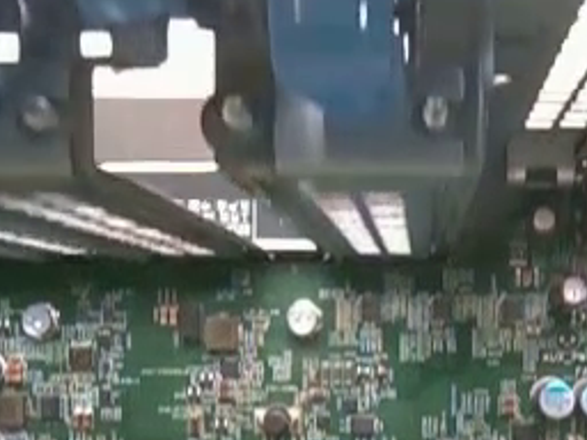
At what distance from the camera does point (193, 356) appear? Round it. Tell me briefly. Relative to the camera, point (193, 356) sits at a depth of 21 cm.
Between point (99, 438) and point (267, 40), which is nearer the lens? Tell me briefly. Checking point (267, 40) against point (99, 438), the one with less depth is point (267, 40).
How far off is point (501, 106) from point (193, 356)? Round it. Tell me briefly. The distance from point (193, 356) to point (501, 106) is 10 cm.
7.5 cm: is point (418, 207) farther than that from the camera? Yes or no? yes
I need to know: is point (205, 60) over 23 cm from the camera? Yes or no? no
Need to know the nearer one: point (253, 289) or point (501, 106). Tell me briefly. Of point (501, 106) and point (253, 289), the one nearer the lens is point (501, 106).
distance from point (205, 60) to point (99, 438)? Round it. Tell me briefly. Between point (205, 60) and point (99, 438), the distance is 13 cm.
